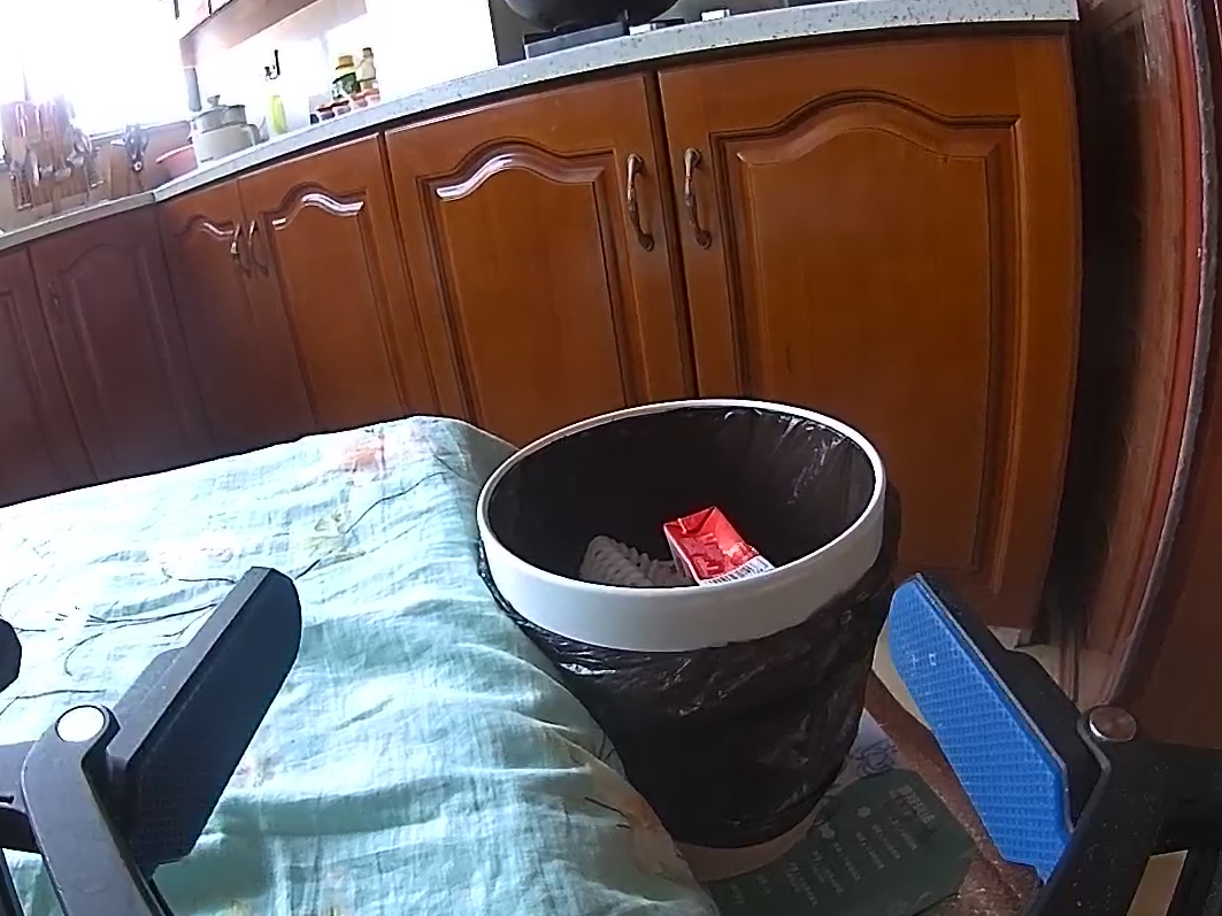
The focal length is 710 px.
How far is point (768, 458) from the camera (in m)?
0.402
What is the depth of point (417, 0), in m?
1.173
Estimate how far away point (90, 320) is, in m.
1.222
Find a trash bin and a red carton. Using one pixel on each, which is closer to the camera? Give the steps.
Trash bin: pixel (678, 602), depth: about 24.8 cm
Red carton: pixel (712, 545), depth: about 32.9 cm
Compare the depths: 24.8 < 32.9
Closer: trash bin
